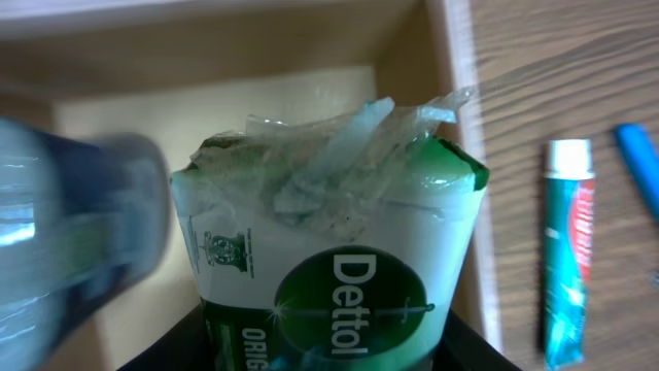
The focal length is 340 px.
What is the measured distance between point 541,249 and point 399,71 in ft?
0.50

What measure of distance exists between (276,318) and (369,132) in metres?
0.04

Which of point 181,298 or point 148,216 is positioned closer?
point 148,216

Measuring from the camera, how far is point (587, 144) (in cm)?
21.5

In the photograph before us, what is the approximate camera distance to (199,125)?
7.60 inches

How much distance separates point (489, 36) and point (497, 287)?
15.9 cm

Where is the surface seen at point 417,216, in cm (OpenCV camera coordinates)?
(1.5, 0.5, 5.7)

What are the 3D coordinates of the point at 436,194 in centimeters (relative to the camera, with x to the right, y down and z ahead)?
(1.8, 0.1, 5.6)

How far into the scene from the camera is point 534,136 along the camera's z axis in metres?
0.21

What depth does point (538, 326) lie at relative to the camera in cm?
22.1

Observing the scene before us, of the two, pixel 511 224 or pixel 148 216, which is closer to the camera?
pixel 148 216

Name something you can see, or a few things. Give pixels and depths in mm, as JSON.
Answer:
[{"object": "green-and-white Dettol pack", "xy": [340, 269], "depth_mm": 61}]

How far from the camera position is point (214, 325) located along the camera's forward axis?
0.07 meters

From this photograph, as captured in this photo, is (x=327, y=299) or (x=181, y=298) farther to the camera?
(x=181, y=298)

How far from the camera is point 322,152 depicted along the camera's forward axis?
6.0 centimetres

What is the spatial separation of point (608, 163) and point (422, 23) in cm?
17.8

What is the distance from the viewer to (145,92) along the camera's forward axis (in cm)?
18.4

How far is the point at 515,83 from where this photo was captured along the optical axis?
0.684 ft
